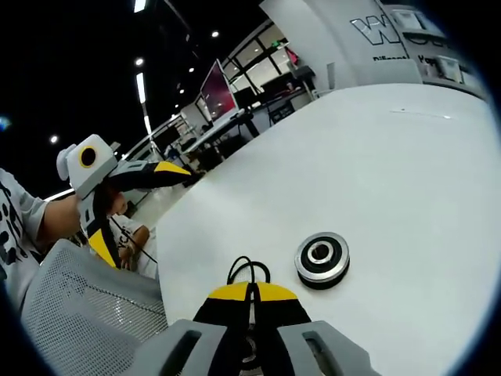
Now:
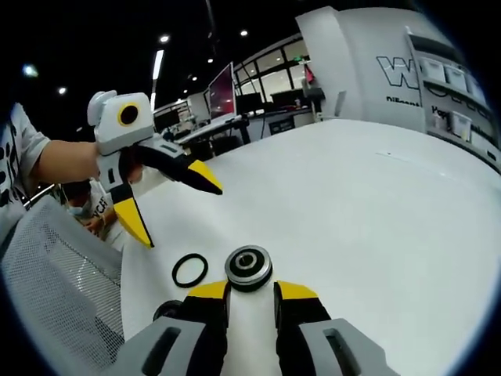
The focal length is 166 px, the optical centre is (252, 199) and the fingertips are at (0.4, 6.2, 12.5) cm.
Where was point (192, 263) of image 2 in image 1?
[245, 271]
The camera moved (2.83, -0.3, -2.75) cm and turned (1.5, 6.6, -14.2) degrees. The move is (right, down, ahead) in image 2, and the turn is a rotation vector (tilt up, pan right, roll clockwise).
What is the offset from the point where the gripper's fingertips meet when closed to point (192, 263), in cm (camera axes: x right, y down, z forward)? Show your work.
Match in image 1: (245, 271)
Lens distortion: too large to triangulate
Depth by eye ≈ 17.1 cm
Right of the camera ≈ -6.8 cm
Down from the camera ≈ 7.3 cm
From the fingertips = (right, down, depth) - fingertips = (-6.8, 7.3, 17.1) - (0.4, 6.2, 12.5) = (-7.2, 1.1, 4.6) cm
If I closed now, would that point be between the fingertips? no
